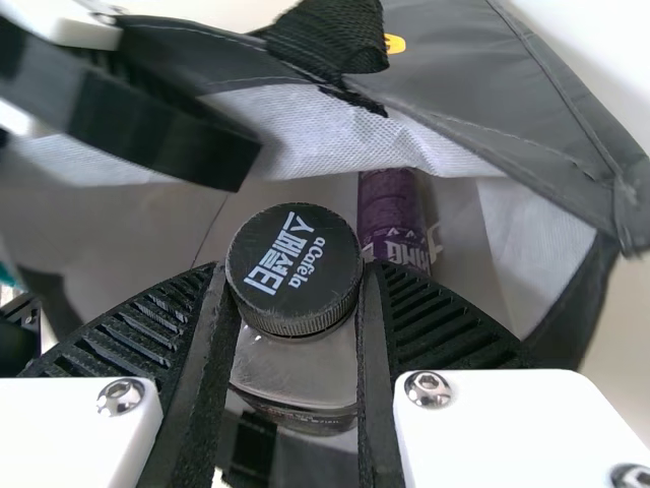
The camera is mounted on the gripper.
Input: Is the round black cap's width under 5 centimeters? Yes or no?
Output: Yes.
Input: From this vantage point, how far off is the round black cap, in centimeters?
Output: About 10.9 centimeters.
